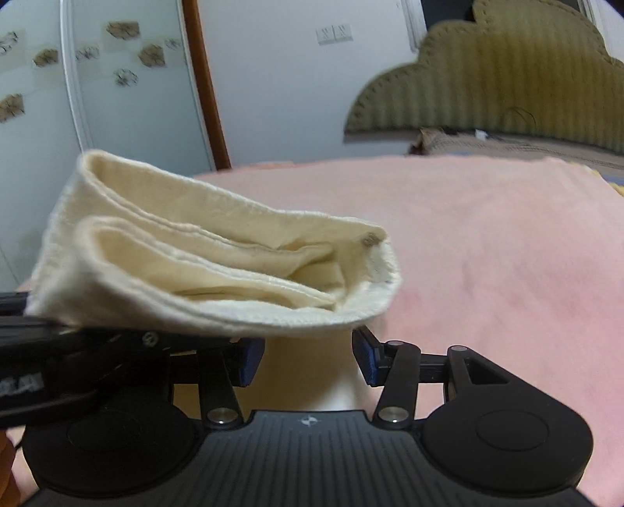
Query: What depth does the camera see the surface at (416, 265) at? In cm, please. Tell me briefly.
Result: In this image, the depth of the surface at (416, 265) is roughly 28.2 cm.
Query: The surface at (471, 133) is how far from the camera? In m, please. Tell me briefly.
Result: The distance from the camera to the surface at (471, 133) is 1.145 m.
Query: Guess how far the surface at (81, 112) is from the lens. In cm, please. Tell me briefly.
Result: The camera is separated from the surface at (81, 112) by 79.7 cm.
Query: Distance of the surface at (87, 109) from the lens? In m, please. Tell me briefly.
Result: The estimated depth of the surface at (87, 109) from the camera is 0.819 m.
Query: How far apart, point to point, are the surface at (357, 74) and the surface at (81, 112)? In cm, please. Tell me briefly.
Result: The surface at (357, 74) and the surface at (81, 112) are 128.9 cm apart.
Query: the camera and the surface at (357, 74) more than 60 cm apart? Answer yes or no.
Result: yes
